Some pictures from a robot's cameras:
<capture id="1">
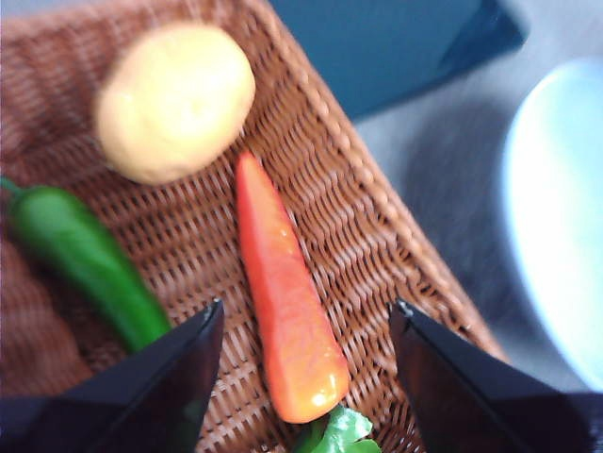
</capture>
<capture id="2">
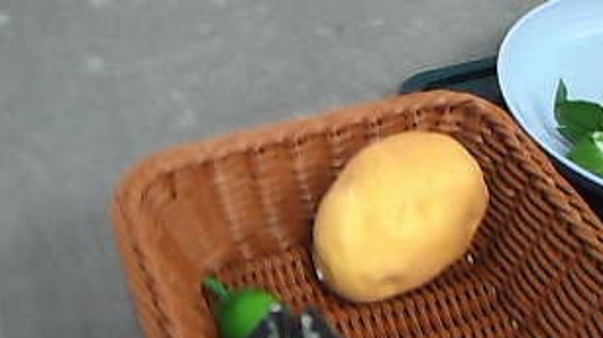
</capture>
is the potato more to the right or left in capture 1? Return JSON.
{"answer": "left"}
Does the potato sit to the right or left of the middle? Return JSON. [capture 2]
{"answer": "right"}
